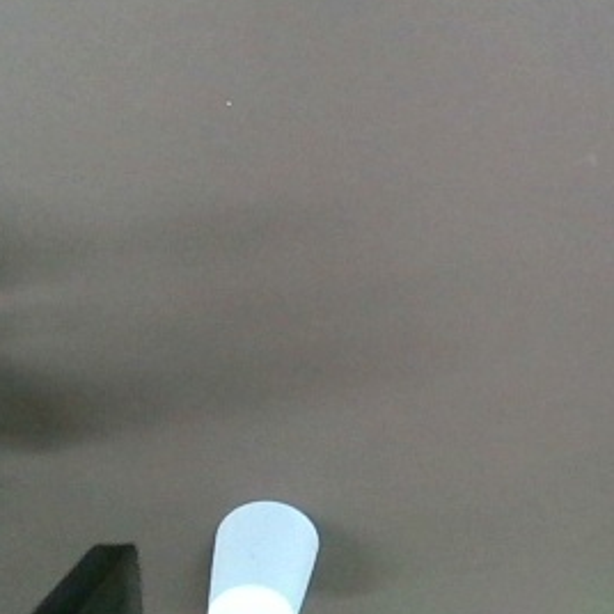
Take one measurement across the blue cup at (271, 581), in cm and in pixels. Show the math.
True size ≈ 6.7 cm
Endpoints: (212, 566), (307, 590)
Apparent size = √((307 - 212)² + (590 - 566)²) = 98 px
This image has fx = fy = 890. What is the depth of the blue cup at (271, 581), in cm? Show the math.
Distance = focal length · true size / apparent size = 890 · 6.7 / 98 = 60.8 cm
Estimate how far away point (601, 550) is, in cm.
68.7
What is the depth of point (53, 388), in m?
0.61
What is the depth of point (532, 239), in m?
0.59
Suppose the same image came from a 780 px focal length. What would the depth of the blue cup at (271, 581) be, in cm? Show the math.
Distance = focal length · true size / apparent size = 780 · 6.7 / 98 = 53.3 cm
